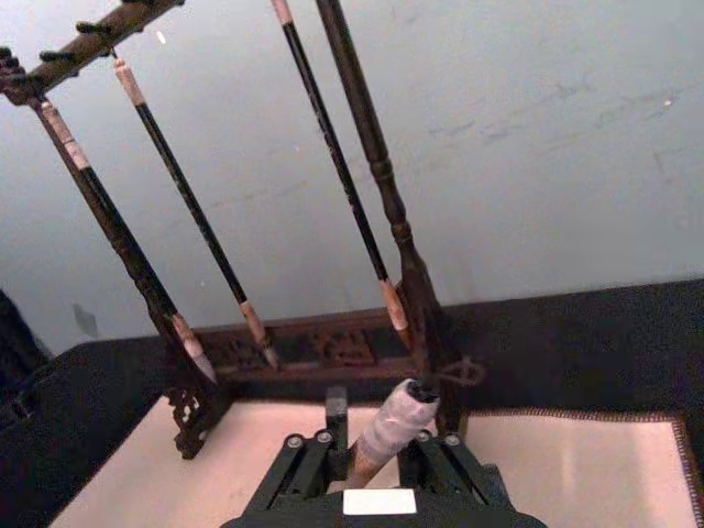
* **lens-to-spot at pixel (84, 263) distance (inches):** 28.1
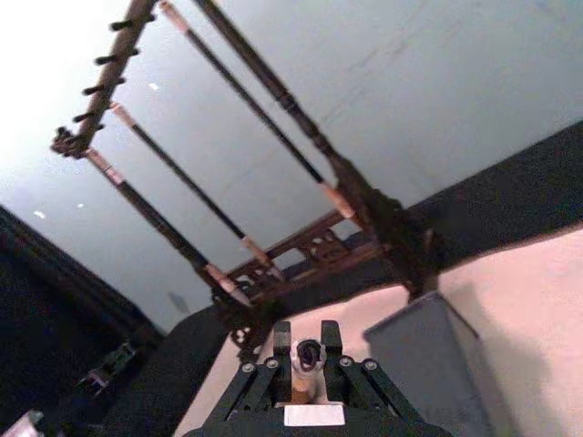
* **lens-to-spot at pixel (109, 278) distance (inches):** 39.4
